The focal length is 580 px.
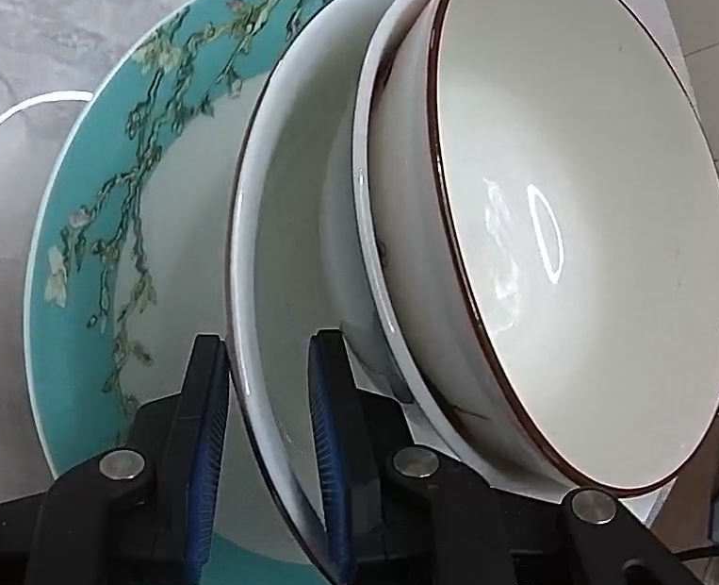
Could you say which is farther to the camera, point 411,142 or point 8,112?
point 8,112

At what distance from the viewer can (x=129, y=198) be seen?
14.3 cm

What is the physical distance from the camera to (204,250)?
161 millimetres

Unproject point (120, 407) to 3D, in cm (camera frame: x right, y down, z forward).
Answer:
(-6.1, 3.1, 14.2)

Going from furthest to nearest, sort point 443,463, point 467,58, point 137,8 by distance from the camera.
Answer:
1. point 137,8
2. point 467,58
3. point 443,463

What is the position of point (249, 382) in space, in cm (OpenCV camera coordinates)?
(-1.8, 1.5, 9.6)

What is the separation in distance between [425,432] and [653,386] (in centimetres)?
8.1

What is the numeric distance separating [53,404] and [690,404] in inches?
6.26

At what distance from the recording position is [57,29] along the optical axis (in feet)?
0.514

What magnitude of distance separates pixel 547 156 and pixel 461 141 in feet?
0.098

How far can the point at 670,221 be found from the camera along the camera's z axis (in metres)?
0.157

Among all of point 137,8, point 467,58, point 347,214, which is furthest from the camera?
point 137,8

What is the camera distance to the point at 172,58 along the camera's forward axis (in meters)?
0.138

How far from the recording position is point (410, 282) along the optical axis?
97mm

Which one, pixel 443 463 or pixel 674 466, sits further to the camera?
pixel 674 466

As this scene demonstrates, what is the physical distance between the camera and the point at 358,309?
0.357 ft

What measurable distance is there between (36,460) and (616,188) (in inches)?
7.51

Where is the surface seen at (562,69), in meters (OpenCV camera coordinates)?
(0.058, -0.059, 0.146)

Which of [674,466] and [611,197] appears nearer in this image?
[674,466]

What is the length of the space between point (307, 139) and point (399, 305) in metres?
0.040

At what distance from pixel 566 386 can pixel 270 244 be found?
9.5 centimetres

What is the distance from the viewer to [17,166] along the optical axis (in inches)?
5.92

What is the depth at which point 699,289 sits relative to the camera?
15.3 centimetres
